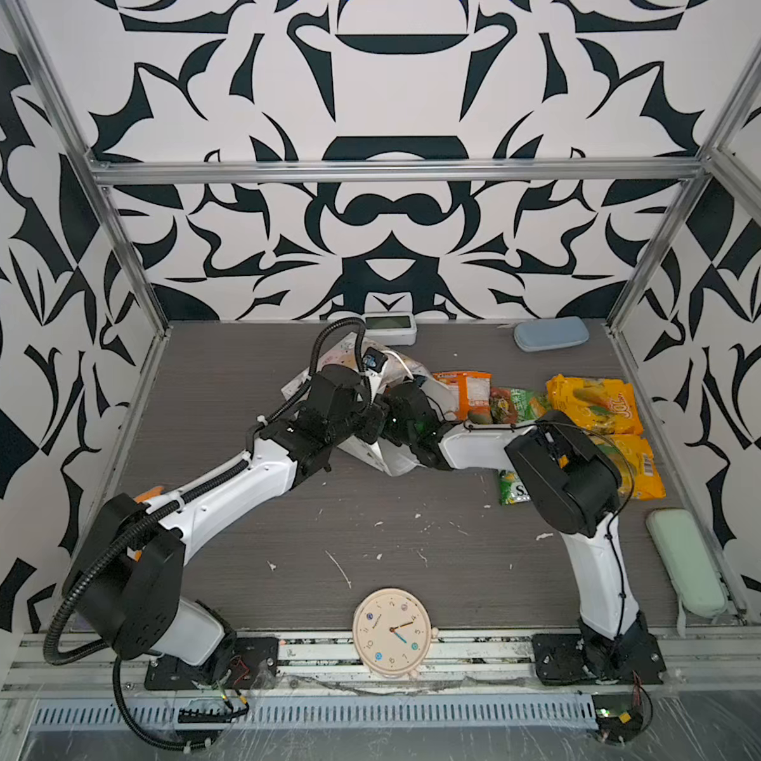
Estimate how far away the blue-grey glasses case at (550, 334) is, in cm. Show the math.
Edge pixels: (513, 337), (588, 331)
Actual size ≈ 18.6 cm
Size in the image = √((588 - 513)² + (337 - 331)²) = 75 px
Focal length ≈ 480 px
Distance from the camera = focal length × actual size / size in the image = 480 × 18.6 / 75 = 119.0 cm
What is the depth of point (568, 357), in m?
1.191
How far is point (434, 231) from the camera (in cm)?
108.4
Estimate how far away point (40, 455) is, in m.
0.838
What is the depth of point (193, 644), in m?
0.607
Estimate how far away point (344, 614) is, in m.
0.798
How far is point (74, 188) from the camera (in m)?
0.948
